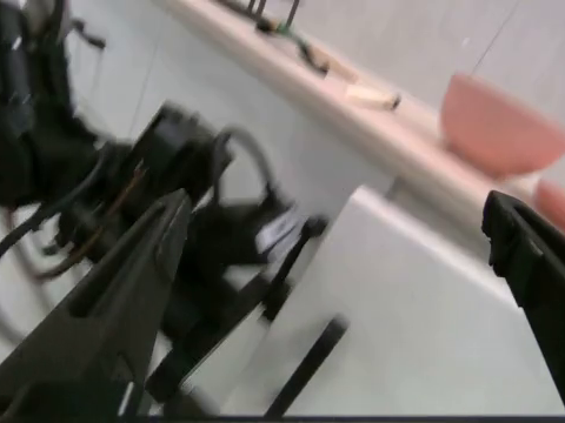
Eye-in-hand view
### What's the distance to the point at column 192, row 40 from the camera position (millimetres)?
~492 millimetres

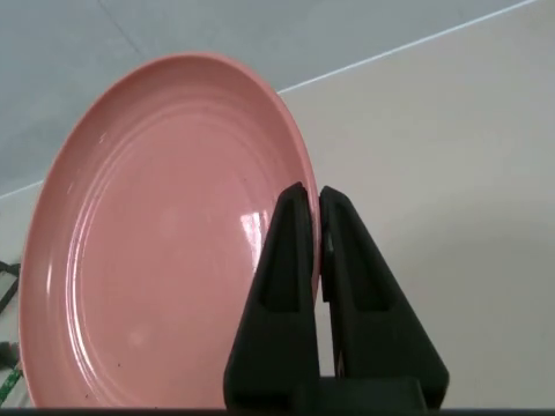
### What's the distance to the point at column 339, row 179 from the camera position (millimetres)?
~413 millimetres

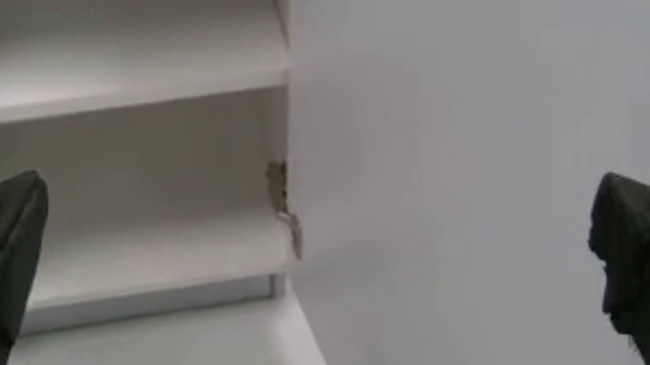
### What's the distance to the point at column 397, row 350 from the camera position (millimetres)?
~486 millimetres

